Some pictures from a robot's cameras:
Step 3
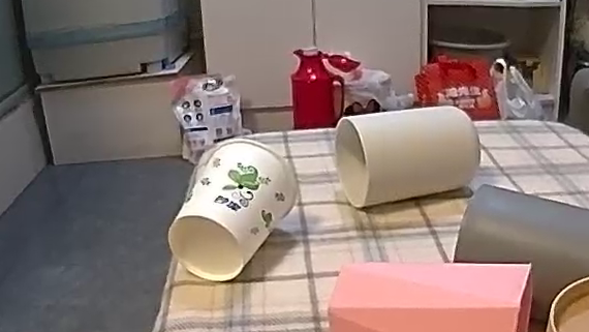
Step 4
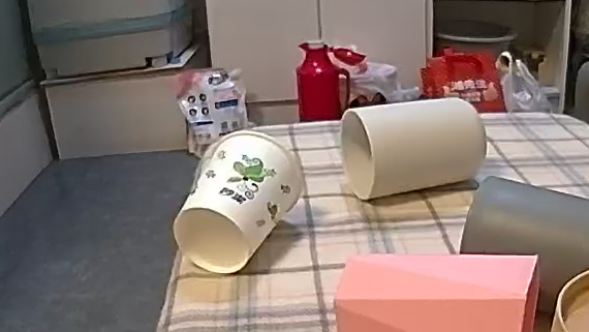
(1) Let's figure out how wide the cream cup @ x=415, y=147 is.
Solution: 0.069 m.
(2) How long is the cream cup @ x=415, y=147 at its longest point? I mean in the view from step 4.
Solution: 0.118 m.
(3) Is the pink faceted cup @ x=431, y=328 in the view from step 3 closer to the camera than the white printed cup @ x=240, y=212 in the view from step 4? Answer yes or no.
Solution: Yes.
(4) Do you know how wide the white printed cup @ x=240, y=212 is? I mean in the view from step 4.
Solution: 0.066 m.
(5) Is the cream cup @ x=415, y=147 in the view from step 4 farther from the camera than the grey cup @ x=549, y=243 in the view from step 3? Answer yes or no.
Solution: Yes.
